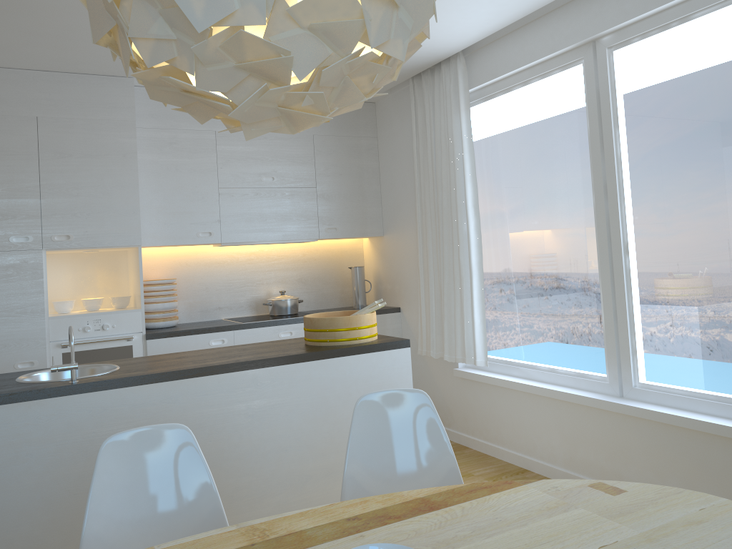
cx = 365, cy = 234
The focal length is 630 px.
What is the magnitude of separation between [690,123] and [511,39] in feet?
4.30

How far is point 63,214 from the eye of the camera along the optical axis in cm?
408

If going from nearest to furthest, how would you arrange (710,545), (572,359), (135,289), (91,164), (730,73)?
(710,545)
(730,73)
(572,359)
(91,164)
(135,289)

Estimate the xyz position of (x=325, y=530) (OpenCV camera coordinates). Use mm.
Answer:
(-95, 696, 1490)

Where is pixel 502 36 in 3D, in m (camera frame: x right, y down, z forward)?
(0.86, -1.24, 3.97)

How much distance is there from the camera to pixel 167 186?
4.59m

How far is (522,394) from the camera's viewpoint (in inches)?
155

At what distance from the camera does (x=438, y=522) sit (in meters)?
1.49

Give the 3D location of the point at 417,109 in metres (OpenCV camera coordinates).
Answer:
(0.39, -0.94, 4.78)

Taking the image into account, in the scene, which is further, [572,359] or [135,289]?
[135,289]

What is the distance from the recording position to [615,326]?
11.1ft

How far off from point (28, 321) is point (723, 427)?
386 cm

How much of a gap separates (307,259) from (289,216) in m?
0.60

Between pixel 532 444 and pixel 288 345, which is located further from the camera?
pixel 532 444

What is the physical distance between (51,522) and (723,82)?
10.9ft

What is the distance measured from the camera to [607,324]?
3412mm

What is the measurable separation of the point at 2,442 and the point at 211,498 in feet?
3.14

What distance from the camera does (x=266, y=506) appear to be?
9.00 ft

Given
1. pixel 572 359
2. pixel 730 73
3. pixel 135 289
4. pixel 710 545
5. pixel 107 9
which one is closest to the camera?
pixel 107 9

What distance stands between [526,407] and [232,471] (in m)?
1.98

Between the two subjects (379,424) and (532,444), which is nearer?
(379,424)

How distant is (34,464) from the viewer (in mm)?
2345

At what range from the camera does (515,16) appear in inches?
144
